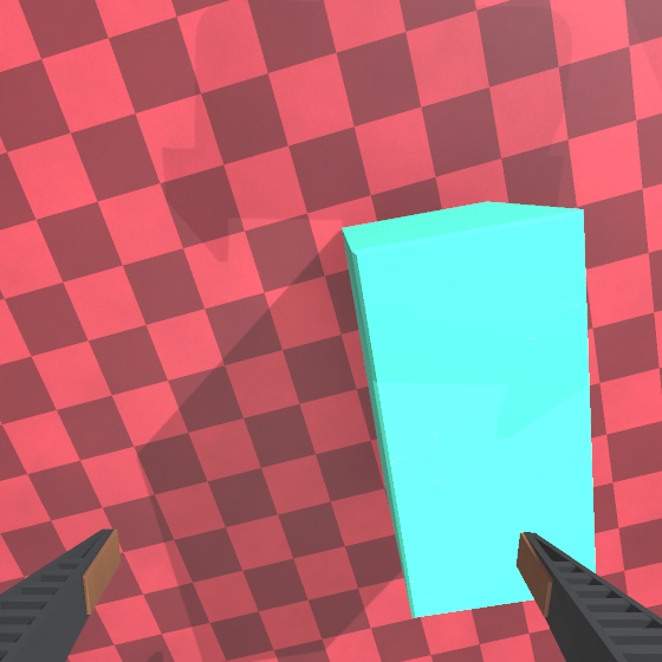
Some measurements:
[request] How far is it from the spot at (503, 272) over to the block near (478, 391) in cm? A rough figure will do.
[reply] 4
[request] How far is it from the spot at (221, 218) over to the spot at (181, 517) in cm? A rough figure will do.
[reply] 15
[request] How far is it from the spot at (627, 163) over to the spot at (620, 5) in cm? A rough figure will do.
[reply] 6
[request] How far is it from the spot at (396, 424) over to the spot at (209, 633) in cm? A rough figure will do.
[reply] 21
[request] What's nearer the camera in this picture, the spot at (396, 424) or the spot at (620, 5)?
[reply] spot at (396, 424)
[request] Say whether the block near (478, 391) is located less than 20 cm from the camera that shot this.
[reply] yes
